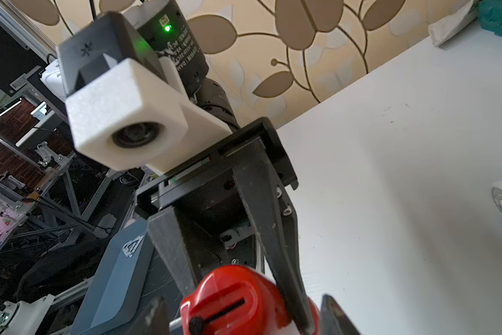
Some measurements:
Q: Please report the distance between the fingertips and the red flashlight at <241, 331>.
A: 1.0 centimetres
